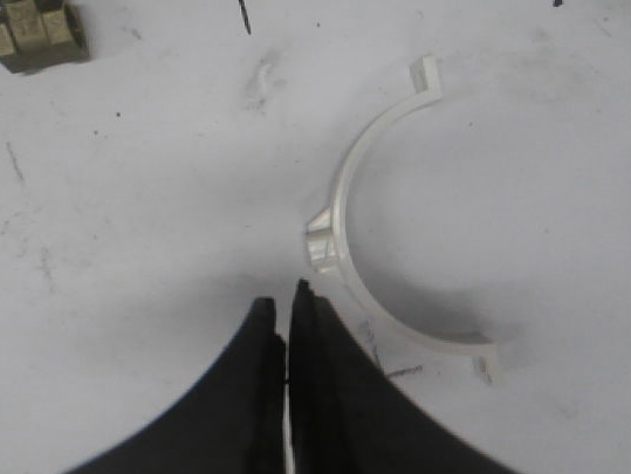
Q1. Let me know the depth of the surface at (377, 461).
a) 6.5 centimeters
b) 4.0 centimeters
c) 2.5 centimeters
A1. a) 6.5 centimeters

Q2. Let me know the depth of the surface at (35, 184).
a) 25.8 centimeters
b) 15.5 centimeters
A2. a) 25.8 centimeters

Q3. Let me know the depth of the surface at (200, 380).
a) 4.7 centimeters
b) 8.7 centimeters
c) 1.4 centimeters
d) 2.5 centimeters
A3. b) 8.7 centimeters

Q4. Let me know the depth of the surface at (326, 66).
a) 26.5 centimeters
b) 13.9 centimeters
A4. a) 26.5 centimeters

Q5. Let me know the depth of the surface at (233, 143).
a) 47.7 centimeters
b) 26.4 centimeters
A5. b) 26.4 centimeters

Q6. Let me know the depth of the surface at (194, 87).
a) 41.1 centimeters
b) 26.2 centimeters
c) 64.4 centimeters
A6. b) 26.2 centimeters

